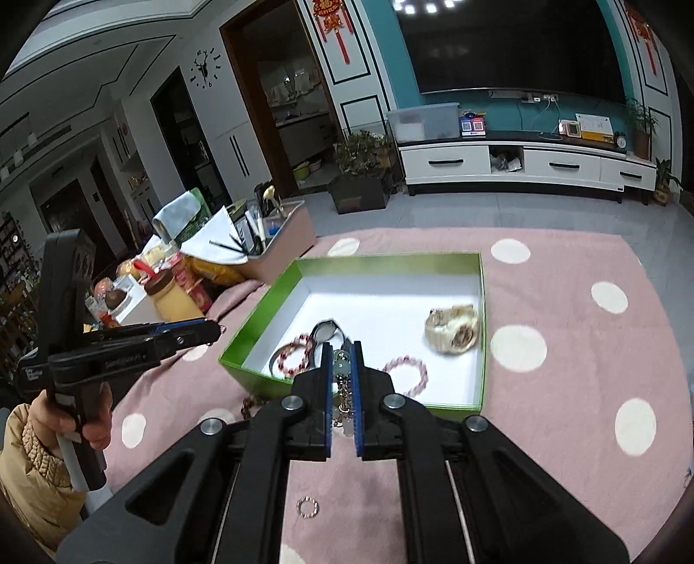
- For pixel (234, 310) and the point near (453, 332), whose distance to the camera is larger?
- Pixel (234, 310), I'd say.
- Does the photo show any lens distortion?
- Yes, it has a wide-angle look with curved dark corners.
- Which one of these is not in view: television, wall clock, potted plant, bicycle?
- Bicycle
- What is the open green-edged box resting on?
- A pink cloth with white dots
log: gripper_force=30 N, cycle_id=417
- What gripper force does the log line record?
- 30 N
